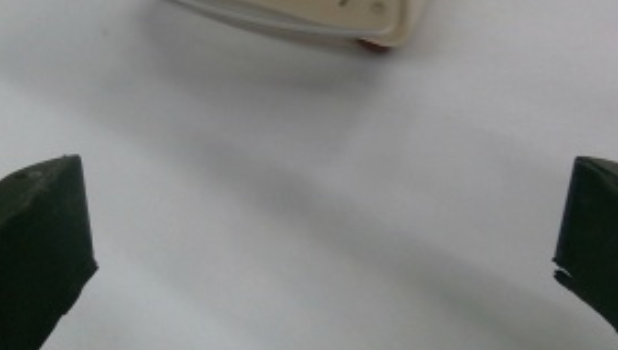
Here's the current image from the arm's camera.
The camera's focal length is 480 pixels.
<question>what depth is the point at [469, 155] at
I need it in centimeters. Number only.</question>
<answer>15</answer>
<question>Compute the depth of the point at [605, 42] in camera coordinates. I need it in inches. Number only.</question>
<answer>6</answer>
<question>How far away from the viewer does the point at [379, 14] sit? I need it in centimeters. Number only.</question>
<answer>15</answer>
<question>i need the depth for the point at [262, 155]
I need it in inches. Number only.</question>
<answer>6</answer>
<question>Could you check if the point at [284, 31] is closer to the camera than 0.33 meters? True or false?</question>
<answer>True.</answer>
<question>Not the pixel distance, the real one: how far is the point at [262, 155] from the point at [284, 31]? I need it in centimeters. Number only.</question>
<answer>5</answer>
